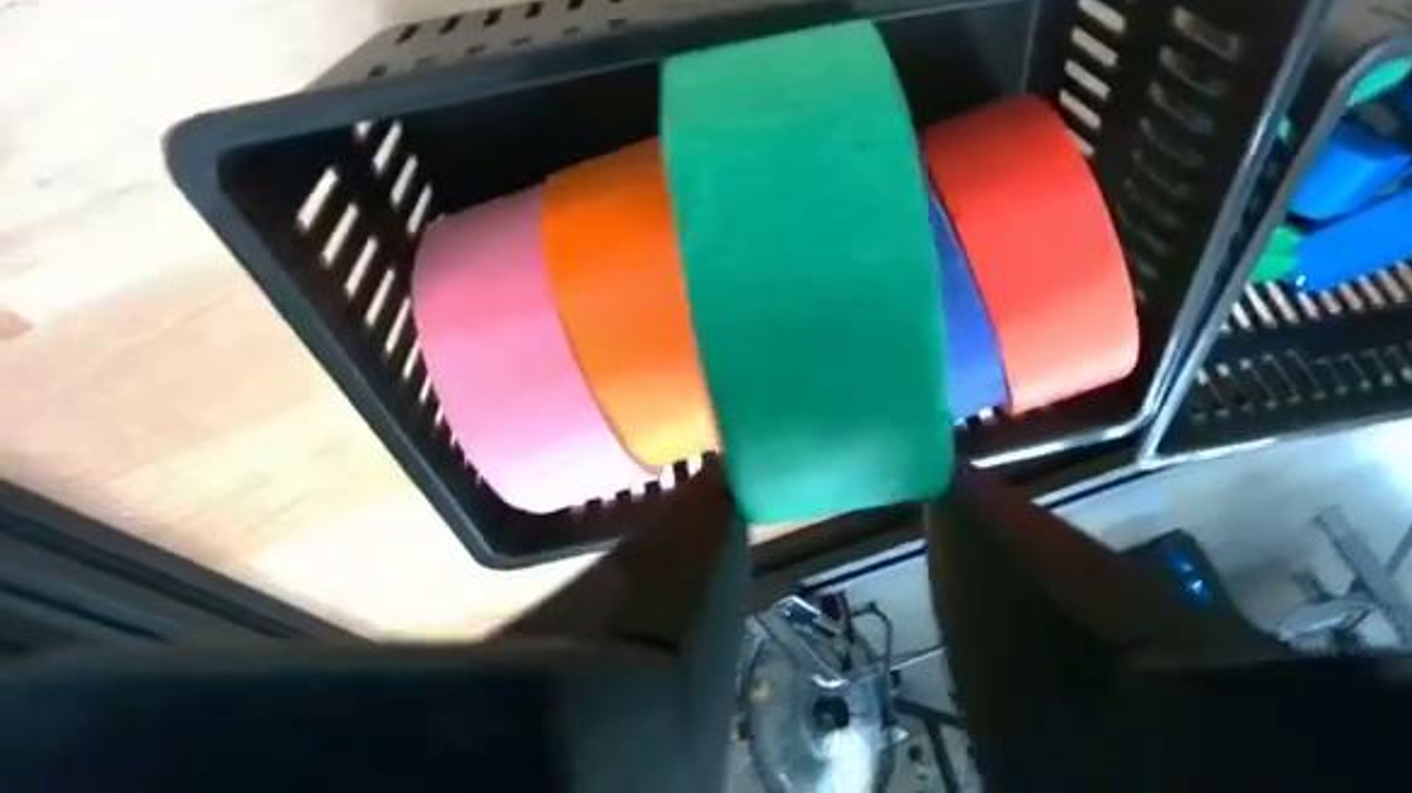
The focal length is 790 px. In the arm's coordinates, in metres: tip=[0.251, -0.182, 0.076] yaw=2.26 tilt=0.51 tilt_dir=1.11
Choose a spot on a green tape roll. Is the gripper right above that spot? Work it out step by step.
Green tape roll: pixel (786, 129)
Going straight down, the gripper lands at: (727, 149)
Error right in the picture ≈ -0.005 m (measured parallel to the ground, though from here the point appears right of the landing spot)
Error up in the picture ≈ 0.048 m
Picture right, in the arm's axes = (cos(yaw), sin(yaw)) = (cos(2.26), sin(2.26)) = (-0.636, 0.772)
Picture up, in the arm's axes = (-sin(yaw), cos(yaw)) = (-0.772, -0.636)
Move = error right × picture right + error up × picture up = -0.005 × (-0.636, 0.772) + 0.048 × (-0.772, -0.636) = (-0.034, -0.034) m
New position = tip + move = (0.251, -0.182) + (-0.034, -0.034) = (0.217, -0.216) m
Length of the move = √((-0.034)² + (-0.034)²) = 0.048 m
Lined up (within 0.02 m)? 0.048 ≥ 0.02, so no
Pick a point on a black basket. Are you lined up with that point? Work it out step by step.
Black basket: pixel (1147, 22)
Going straight down, the gripper lands at: (727, 149)
Error right in the picture ≈ 0.070 m
Error up in the picture ≈ 0.033 m
Picture right, in the arm's axes = (cos(yaw), sin(yaw)) = (cos(2.26), sin(2.26)) = (-0.636, 0.772)
Picture up, in the arm's axes = (-sin(yaw), cos(yaw)) = (-0.772, -0.636)
Move = error right × picture right + error up × picture up = 0.070 × (-0.636, 0.772) + 0.033 × (-0.772, -0.636) = (-0.070, 0.033) m
New position = tip + move = (0.251, -0.182) + (-0.070, 0.033) = (0.181, -0.149) m
Length of the move = √((-0.070)² + 0.033²) = 0.077 m
Lined up (within 0.02 m)? 0.077 ≥ 0.02, so no
